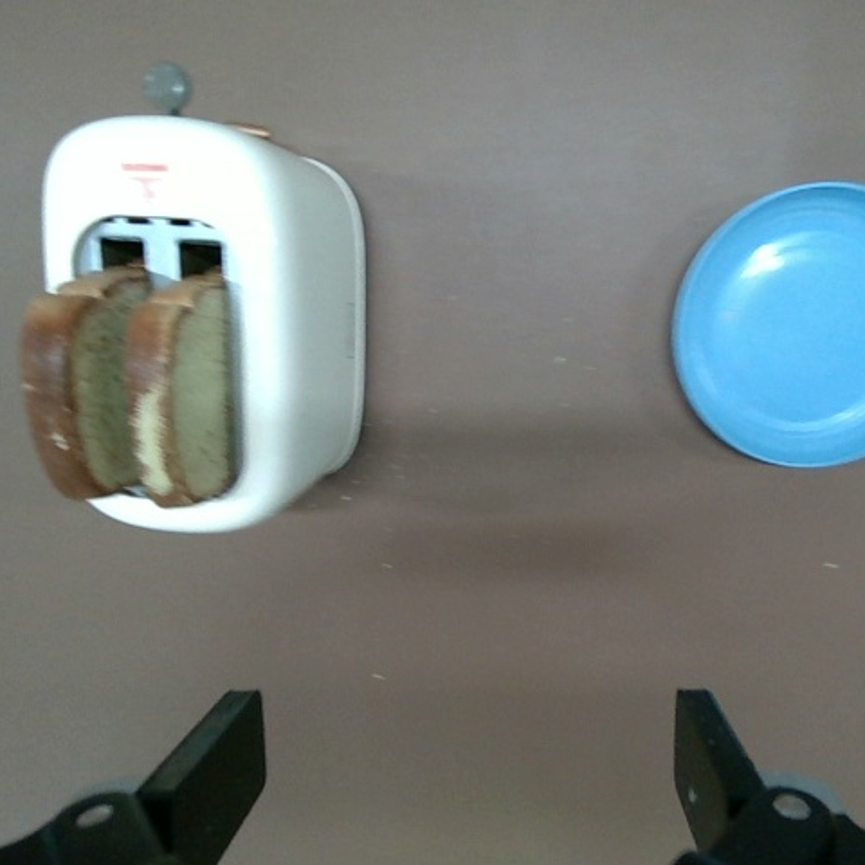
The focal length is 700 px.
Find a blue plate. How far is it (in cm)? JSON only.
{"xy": [820, 325], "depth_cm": 50.4}
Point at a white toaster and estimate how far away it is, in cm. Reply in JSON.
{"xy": [303, 271], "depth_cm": 38.5}
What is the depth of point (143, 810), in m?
0.11
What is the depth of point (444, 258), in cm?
51.1
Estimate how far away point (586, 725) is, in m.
0.59
